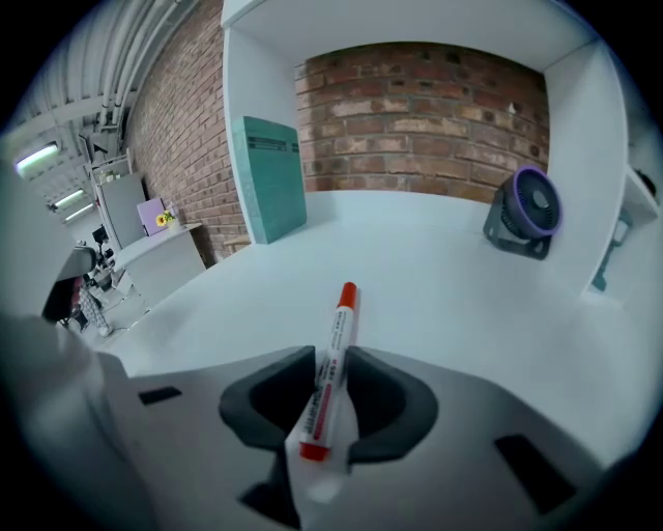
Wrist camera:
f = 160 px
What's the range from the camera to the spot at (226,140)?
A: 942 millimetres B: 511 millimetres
B: 511 millimetres
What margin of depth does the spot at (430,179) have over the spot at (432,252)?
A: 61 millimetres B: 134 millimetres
B: 134 millimetres
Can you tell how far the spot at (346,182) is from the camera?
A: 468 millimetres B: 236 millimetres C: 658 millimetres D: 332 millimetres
A: 468 millimetres
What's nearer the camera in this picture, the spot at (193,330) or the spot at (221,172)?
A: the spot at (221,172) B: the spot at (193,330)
B: the spot at (193,330)
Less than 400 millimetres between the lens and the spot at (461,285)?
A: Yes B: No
A: Yes
